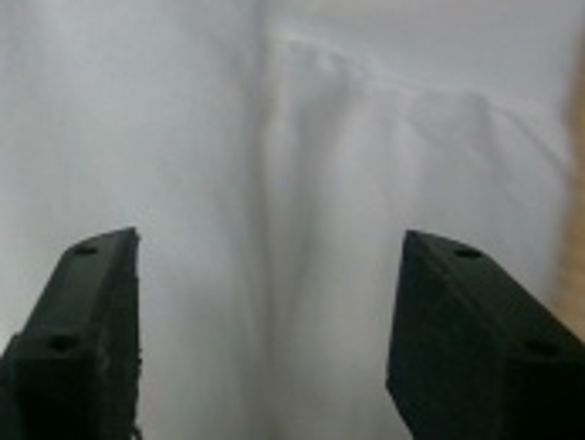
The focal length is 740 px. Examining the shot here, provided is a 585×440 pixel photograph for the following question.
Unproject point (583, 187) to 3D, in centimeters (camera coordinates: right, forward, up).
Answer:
(6.5, 17.7, 0.7)

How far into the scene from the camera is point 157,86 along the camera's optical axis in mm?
199

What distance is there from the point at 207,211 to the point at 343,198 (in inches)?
1.27

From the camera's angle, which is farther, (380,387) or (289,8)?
(289,8)

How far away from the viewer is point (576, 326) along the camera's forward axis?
15.7 cm

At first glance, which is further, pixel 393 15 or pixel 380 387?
pixel 393 15

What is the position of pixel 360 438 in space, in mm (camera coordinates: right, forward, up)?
(13, 145, -43)

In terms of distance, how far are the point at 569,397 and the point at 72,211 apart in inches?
5.16

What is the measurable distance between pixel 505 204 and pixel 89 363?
12.6cm

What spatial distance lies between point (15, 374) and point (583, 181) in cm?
14.5

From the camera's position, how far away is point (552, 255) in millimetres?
167

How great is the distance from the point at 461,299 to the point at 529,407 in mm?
15

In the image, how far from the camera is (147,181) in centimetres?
18.0

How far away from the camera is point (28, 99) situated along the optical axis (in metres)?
0.199

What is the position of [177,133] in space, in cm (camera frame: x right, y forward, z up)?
(-3.0, 18.8, 2.2)

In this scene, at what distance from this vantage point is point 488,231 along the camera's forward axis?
0.171 meters

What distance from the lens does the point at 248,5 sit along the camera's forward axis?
0.719ft

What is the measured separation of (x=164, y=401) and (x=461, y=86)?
0.110 m

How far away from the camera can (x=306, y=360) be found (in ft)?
0.508

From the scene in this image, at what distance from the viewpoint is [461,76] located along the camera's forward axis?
199 millimetres
